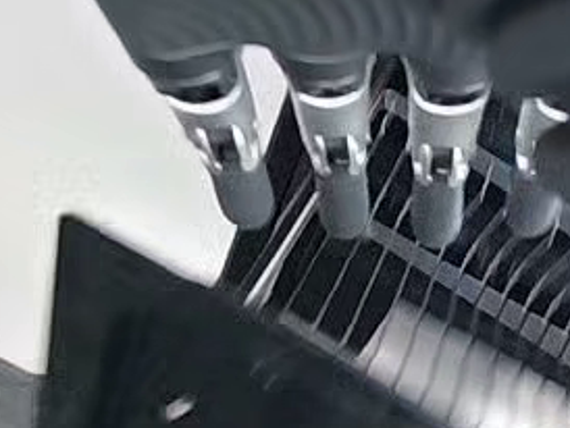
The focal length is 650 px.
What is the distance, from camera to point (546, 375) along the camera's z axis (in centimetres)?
46.5

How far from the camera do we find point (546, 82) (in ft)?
0.209

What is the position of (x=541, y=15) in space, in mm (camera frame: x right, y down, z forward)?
(23, -18, 59)

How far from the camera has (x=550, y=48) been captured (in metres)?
0.060

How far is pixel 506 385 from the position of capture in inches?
19.02

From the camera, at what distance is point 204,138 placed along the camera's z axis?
6.36 inches

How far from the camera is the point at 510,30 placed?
2.54 inches

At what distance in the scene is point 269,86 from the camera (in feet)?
1.521

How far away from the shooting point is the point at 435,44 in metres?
0.085

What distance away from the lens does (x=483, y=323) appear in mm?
469
